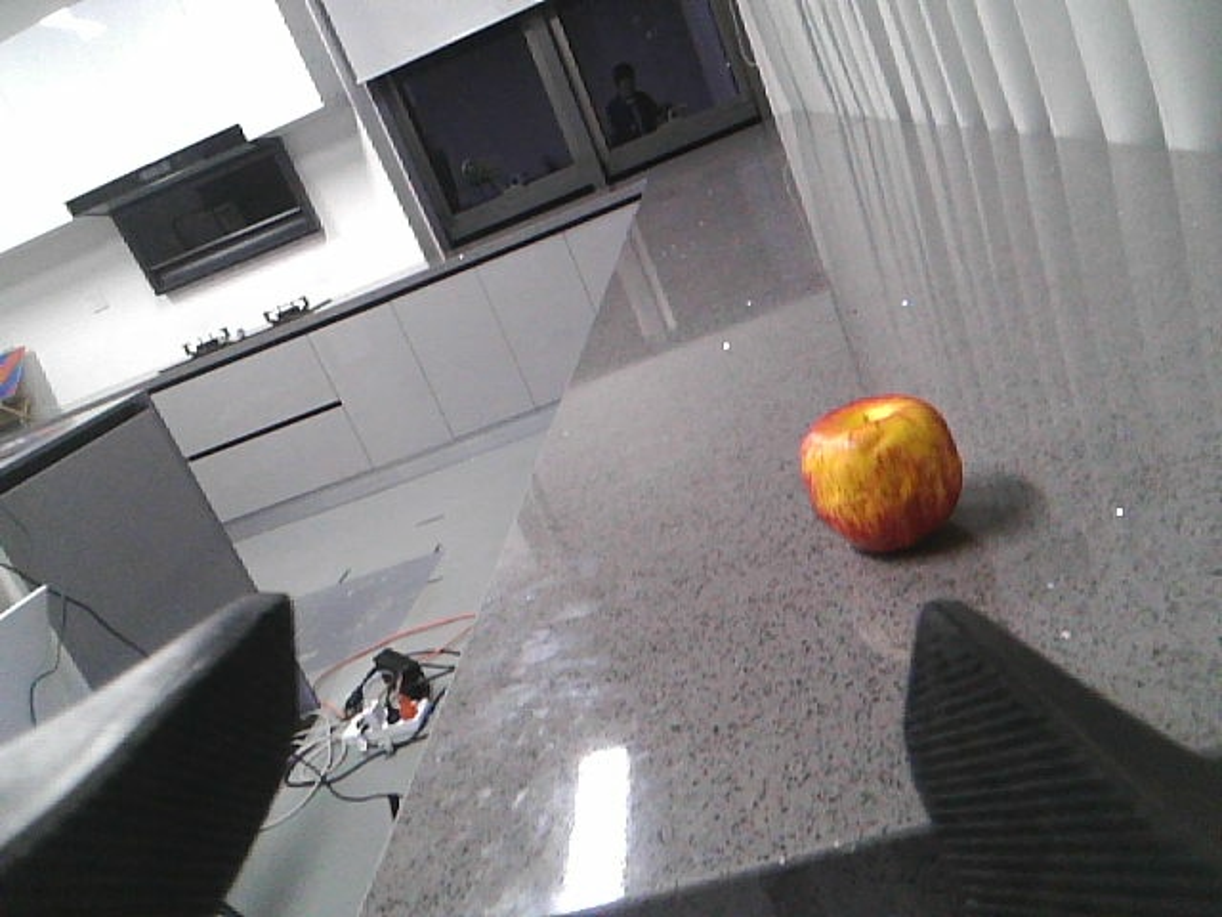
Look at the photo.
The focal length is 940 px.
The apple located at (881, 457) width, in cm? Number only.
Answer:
6.9
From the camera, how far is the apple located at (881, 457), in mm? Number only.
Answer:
422
